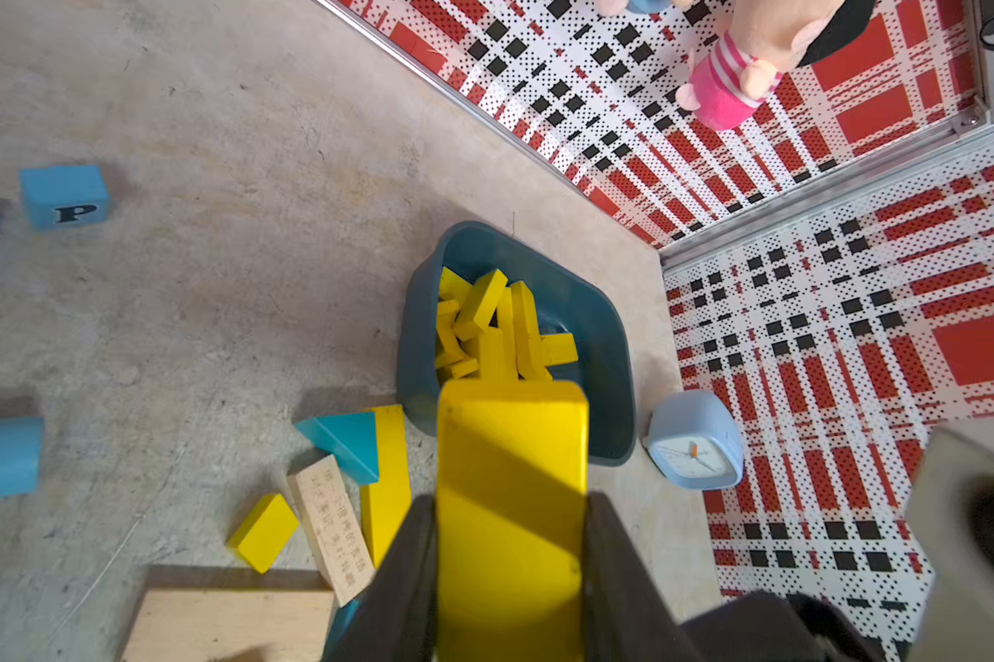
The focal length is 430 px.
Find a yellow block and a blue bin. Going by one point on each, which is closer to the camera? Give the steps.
Yellow block: pixel (511, 430), depth ≈ 8.3 cm
Blue bin: pixel (472, 250), depth ≈ 38.3 cm
Depths: 8.3 < 38.3
Answer: yellow block
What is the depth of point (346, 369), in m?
0.309
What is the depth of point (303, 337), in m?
0.296
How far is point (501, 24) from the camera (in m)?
0.496
